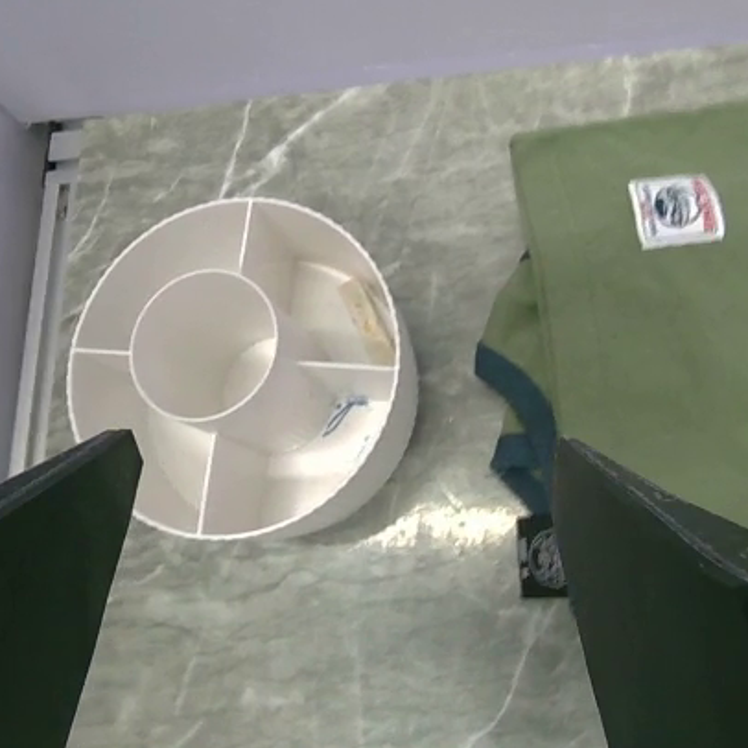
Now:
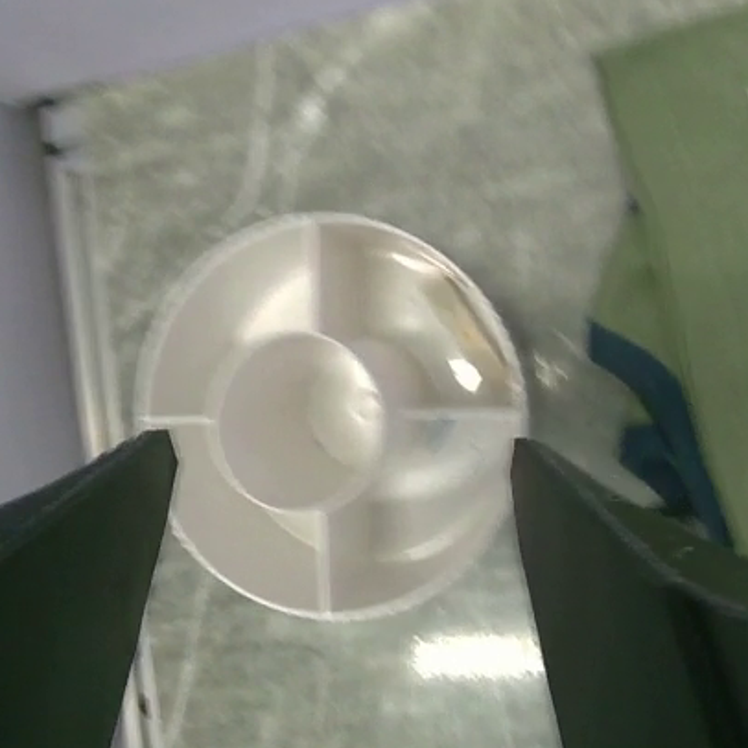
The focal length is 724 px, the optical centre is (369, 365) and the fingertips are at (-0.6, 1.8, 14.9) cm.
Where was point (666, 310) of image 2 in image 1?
[543, 339]
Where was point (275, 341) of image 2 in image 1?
[197, 276]
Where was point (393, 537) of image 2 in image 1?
[281, 503]
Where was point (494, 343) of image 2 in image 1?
[389, 334]
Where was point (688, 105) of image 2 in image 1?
[577, 184]
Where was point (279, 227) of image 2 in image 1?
[223, 202]
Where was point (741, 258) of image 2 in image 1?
[607, 303]
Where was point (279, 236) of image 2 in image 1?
[221, 208]
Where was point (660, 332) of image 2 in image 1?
[537, 358]
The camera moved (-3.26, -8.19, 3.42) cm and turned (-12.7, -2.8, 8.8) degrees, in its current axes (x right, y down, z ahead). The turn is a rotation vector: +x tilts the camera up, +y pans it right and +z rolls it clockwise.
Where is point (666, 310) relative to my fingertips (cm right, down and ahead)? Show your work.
Match in image 1: (543, 339)
Lens distortion: small
Corrected for the turn = (543, 339) rotated by (12.7, 2.8, -8.8) degrees = (569, 142)
Shift in y = 142 − 310 = -168 px
Pixels from centre = 142 − 365 = -223 px
Depth = (focal length × move down − pixels from centre × move ahead) / shift = (724 × (-8.19) − (-223) × 3.42) / (-168) = (-5929.56 − (-762.66)) / (-168) = -5166.9 / (-168) = 30.8 cm
Right of the camera = (x − centre x) × depth / focal length = (666 − 369) × 30.8 / 724 = 12.6 cm
Down from the camera = (y − centre y) × depth / focal length = (310 − 365) × 30.8 / 724 = -2.3 cm
Offset = (right, down, depth) − fingertips = (12.6, -2.3, 30.8) − (-0.6, 1.8, 14.9) = (13.2, -4.1, 15.9) cm
Between the fingers? no
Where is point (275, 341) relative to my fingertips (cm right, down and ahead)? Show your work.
Match in image 1: (197, 276)
Lens distortion: small
Corrected for the turn = (197, 276) rotated by (12.7, 2.8, -8.8) degrees = (202, 135)
Shift in y = 135 − 341 = -206 px
Pixels from centre = 135 − 365 = -230 px
Depth = (focal length × move down − pixels from centre × move ahead) / shift = (724 × (-8.19) − (-230) × 3.42) / (-206) = (-5929.56 − (-786.6)) / (-206) = -5142.96 / (-206) = 25.0 cm
Right of the camera = (x − centre x) × depth / focal length = (275 − 369) × 25.0 / 724 = -3.2 cm
Down from the camera = (y − centre y) × depth / focal length = (341 − 365) × 25.0 / 724 = -0.8 cm
Offset = (right, down, depth) − fingertips = (-3.2, -0.8, 25.0) − (-0.6, 1.8, 14.9) = (-2.6, -2.6, 10.1) cm
Between the fingers? no
